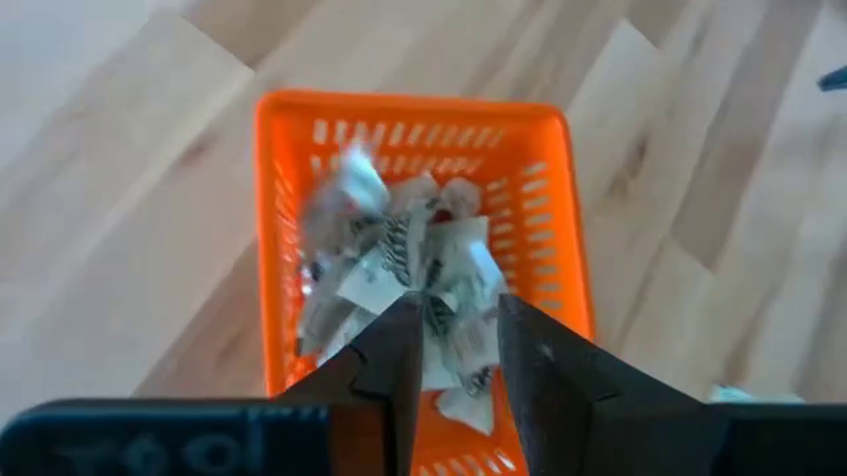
* **Cam view up-or-down from the tool axis for the orange tray near column 492, row 143:** up
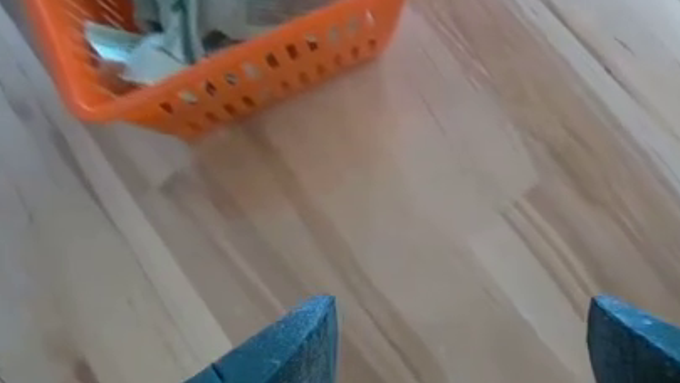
* **Cam view up-or-down from the tool axis for the orange tray near column 329, row 39:** up
